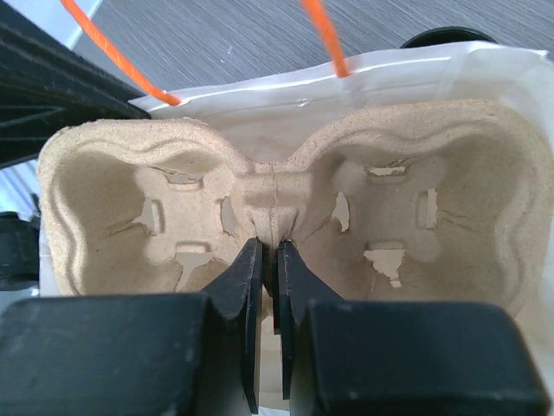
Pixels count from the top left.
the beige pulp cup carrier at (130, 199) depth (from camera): 176 mm.
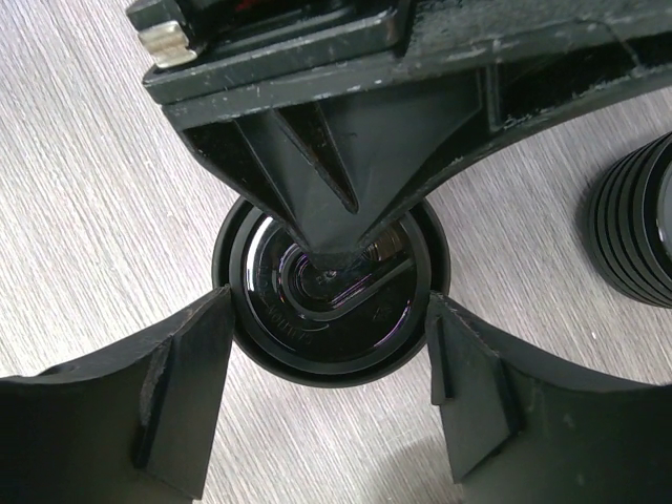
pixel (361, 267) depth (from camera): 143 mm.
